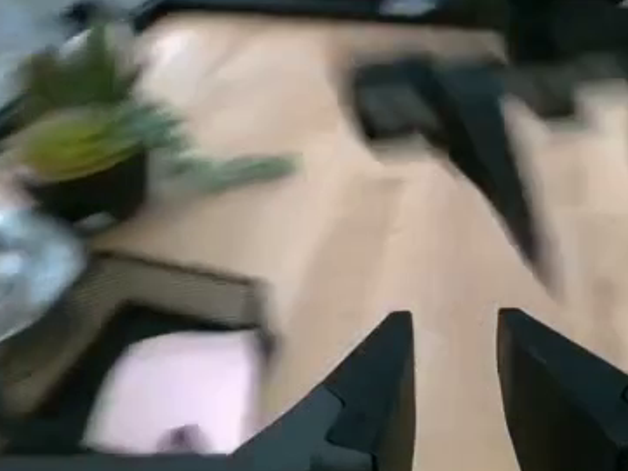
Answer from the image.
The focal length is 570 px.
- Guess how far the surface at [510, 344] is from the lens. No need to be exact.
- I'd estimate 9 centimetres.
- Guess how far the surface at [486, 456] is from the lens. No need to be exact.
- I'd estimate 27 centimetres.
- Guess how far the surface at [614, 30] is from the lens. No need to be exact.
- I'd estimate 20 centimetres.
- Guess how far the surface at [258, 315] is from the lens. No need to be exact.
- I'd estimate 32 centimetres.
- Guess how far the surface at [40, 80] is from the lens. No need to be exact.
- I'd estimate 41 centimetres.
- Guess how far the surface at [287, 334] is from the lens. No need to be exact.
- I'd estimate 34 centimetres.
